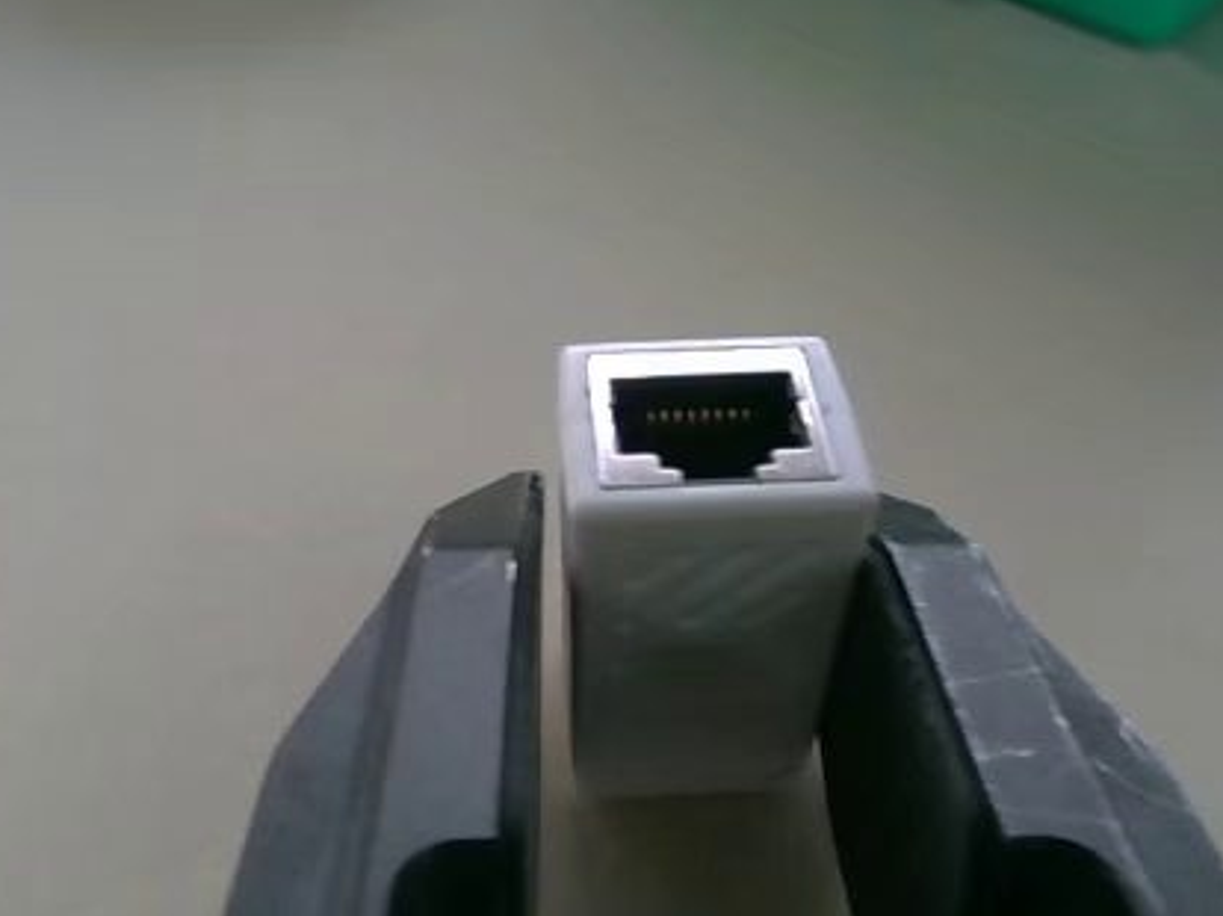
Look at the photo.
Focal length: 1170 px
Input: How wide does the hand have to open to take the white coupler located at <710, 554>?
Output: 1.9 cm
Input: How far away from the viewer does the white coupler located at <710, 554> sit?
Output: 7.6 cm
